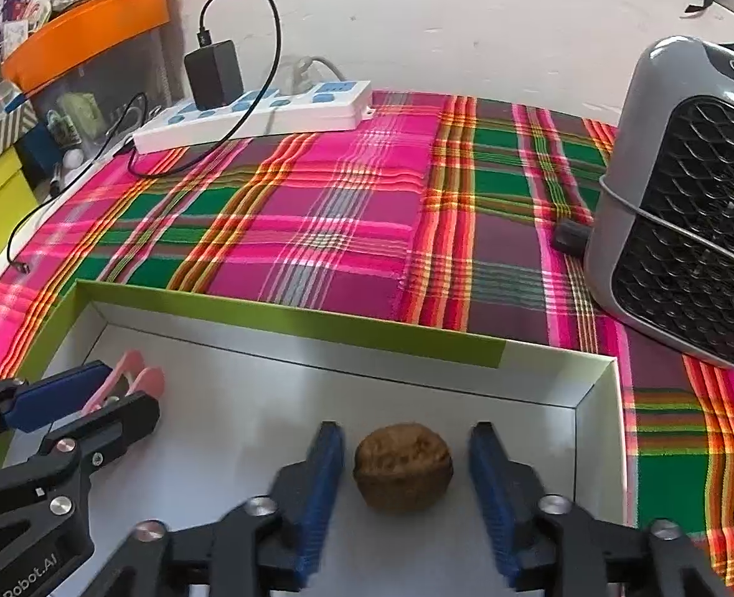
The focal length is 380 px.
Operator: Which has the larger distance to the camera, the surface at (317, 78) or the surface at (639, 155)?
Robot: The surface at (317, 78)
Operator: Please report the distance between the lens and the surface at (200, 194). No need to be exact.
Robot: 10 inches
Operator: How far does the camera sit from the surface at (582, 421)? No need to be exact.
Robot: 4 inches
